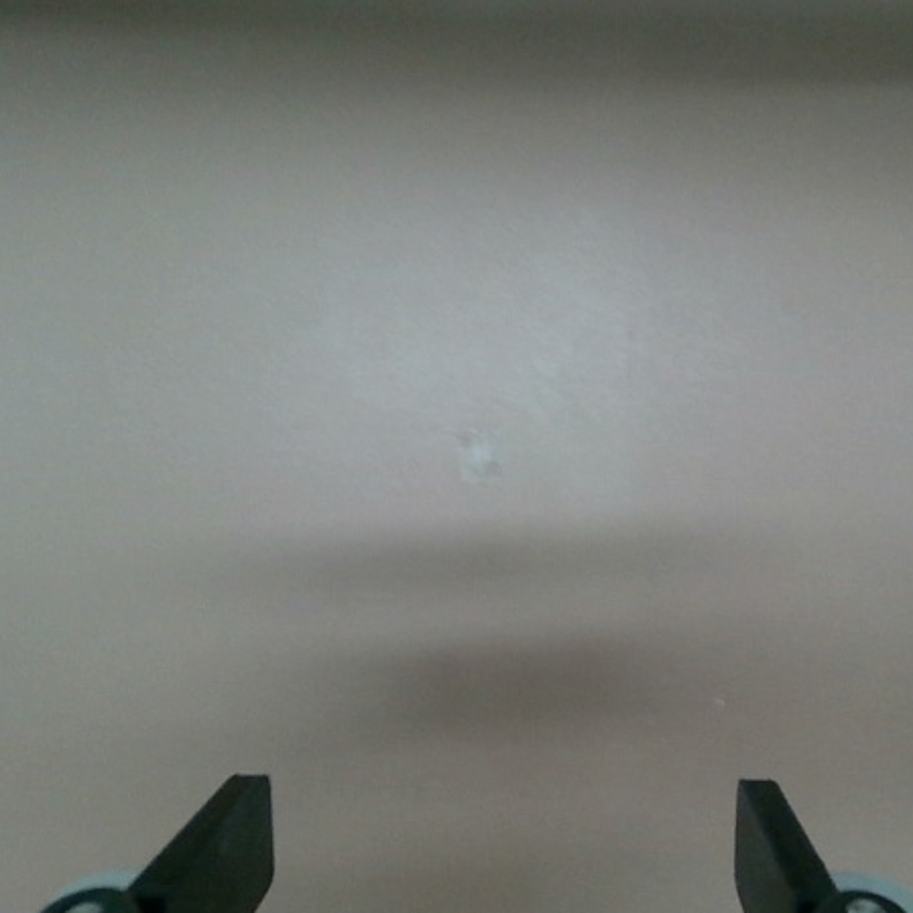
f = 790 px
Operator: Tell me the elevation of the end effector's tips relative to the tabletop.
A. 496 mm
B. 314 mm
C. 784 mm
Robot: B. 314 mm
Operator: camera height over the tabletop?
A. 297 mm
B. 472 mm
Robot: B. 472 mm
